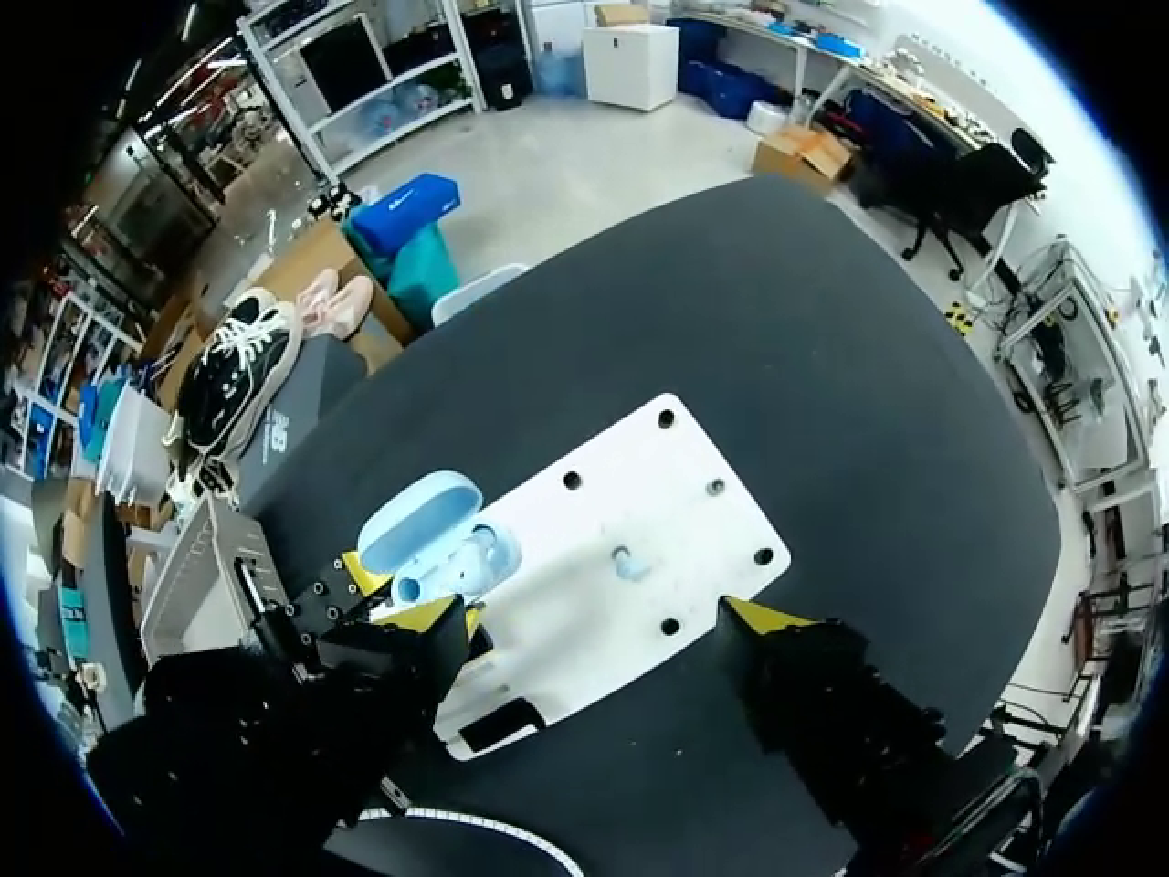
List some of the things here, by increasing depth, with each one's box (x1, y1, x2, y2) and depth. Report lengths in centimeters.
1. white plastic board: [435, 395, 791, 760]; 25.7 cm
2. gray shoe box: [237, 334, 365, 508]; 50.3 cm
3. cardboard box: [256, 219, 416, 345]; 75.4 cm
4. blue box: [351, 174, 460, 256]; 88.3 cm

